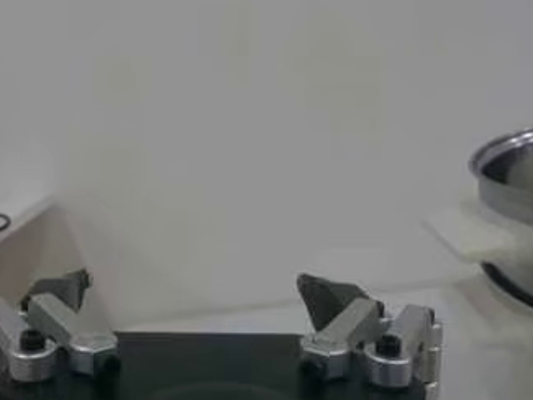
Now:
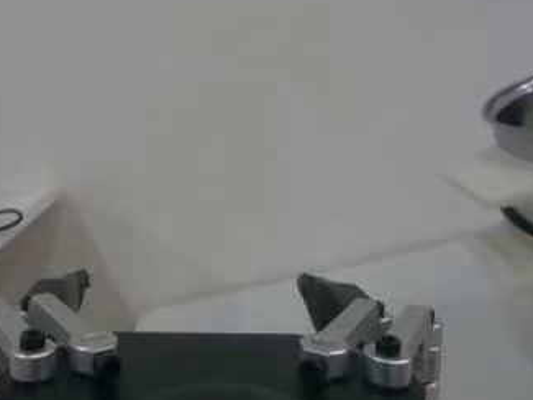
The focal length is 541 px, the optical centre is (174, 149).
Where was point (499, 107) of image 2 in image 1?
[486, 159]
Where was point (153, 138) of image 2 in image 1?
[148, 155]
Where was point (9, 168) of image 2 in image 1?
[3, 171]
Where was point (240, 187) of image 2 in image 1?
[230, 212]
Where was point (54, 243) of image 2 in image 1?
[41, 250]
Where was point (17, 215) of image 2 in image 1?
[4, 220]
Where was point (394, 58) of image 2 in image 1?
[393, 97]
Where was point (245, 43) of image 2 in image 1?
[246, 70]
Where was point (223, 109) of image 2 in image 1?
[220, 132]
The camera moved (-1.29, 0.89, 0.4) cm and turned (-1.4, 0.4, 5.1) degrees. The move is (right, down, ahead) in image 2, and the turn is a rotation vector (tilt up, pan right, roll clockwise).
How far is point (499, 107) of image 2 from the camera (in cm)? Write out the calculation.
Match in image 1: (486, 159)
Lens distortion: small
With the camera's turn undone = (486, 159) rotated by (1.4, -0.4, -5.1) degrees = (480, 118)
Shift in x = 480 - 499 = -19 px
Pixels from centre = 480 - 174 = 306 px
Depth = (focal length · move right - pixels from centre · move ahead) / shift = (541 · (-1.29) - 306 · 0.4) / (-19) = (-697.89 - 122.4) / (-19) = -820.29 / (-19) = 43.2 cm
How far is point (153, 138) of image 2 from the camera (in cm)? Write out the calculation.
Match in image 1: (148, 155)
Lens distortion: small
With the camera's turn undone = (148, 155) rotated by (1.4, -0.4, -5.1) degrees = (144, 144)
Shift in x = 144 - 153 = -9 px, too small to triangulate
Estimated depth ≈ 74.8 cm
